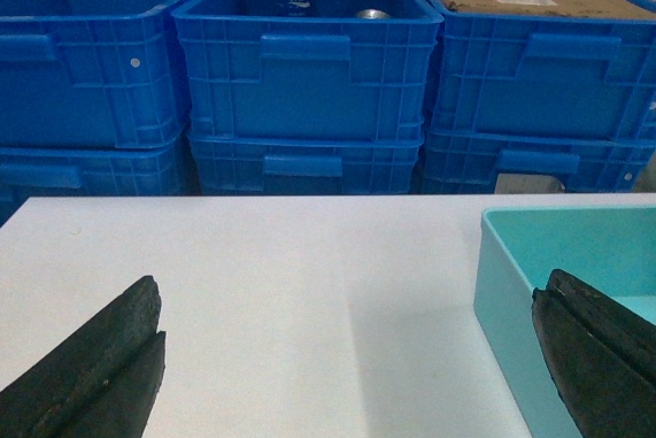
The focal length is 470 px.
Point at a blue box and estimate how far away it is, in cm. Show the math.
Position in the image: (329, 76)
Endpoints: (186, 55), (427, 57)
Apparent size = √((427 - 186)² + (57 - 55)²) = 241 px
Actual size ≈ 28.7 cm
Distance = focal length × actual size / apparent size = 470 × 28.7 / 241 = 56.0 cm
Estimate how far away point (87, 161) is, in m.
0.574
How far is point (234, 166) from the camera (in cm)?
62.7
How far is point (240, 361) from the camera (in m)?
0.376
